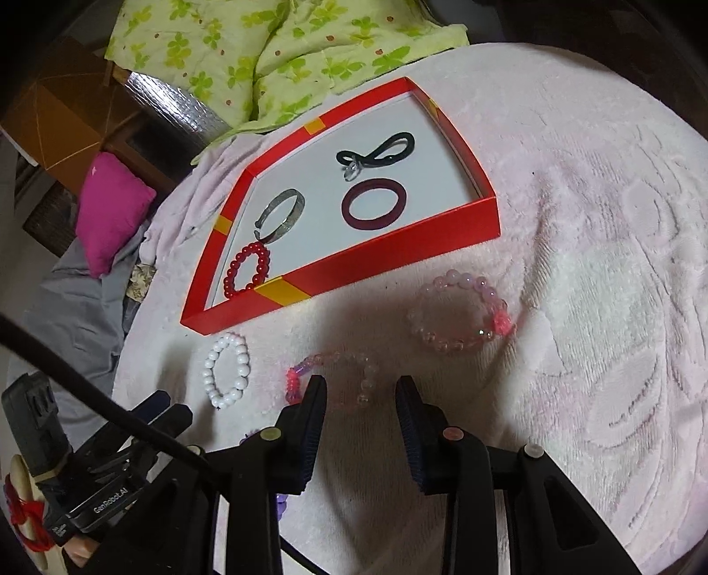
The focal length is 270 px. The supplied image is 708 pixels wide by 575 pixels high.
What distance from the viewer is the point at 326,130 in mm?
304

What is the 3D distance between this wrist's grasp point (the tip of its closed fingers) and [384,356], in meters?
0.020

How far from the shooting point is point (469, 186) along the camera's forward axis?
6.05 inches

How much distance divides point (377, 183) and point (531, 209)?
11.2 cm

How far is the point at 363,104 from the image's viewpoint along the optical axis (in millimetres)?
272

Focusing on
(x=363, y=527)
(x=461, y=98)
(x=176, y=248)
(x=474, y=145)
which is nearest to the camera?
(x=363, y=527)

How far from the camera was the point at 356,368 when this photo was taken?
0.144 metres

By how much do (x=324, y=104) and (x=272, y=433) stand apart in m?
0.586

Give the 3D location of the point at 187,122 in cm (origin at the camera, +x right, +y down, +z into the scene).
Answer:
(-66.5, -73.5, 70.2)

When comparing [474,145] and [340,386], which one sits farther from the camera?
[474,145]

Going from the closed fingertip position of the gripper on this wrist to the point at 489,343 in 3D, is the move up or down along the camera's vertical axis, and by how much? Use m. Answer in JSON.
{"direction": "up", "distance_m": 0.022}

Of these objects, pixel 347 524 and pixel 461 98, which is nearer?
pixel 347 524

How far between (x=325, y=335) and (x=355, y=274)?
0.135ft

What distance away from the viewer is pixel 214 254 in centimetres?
27.4

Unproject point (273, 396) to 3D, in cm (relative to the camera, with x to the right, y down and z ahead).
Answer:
(-5.6, 5.6, 16.6)

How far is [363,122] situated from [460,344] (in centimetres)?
28.5

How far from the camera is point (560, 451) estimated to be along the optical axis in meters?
0.077

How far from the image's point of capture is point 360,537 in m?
0.101

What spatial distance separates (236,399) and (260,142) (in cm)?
55.7

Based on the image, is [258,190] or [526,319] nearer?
[526,319]

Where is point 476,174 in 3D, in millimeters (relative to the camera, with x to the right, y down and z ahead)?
(70, -82, 136)

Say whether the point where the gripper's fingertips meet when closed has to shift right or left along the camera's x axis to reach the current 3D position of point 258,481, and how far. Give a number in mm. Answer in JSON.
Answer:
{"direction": "left", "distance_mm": 28}

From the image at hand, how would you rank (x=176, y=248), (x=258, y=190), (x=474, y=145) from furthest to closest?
1. (x=176, y=248)
2. (x=258, y=190)
3. (x=474, y=145)

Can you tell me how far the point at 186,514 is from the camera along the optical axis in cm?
4.3

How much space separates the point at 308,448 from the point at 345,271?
10.4 cm

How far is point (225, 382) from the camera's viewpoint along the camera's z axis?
0.655 ft

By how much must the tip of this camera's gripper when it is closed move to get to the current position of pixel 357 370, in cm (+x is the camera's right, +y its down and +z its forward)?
(-0.2, -0.5, 1.4)
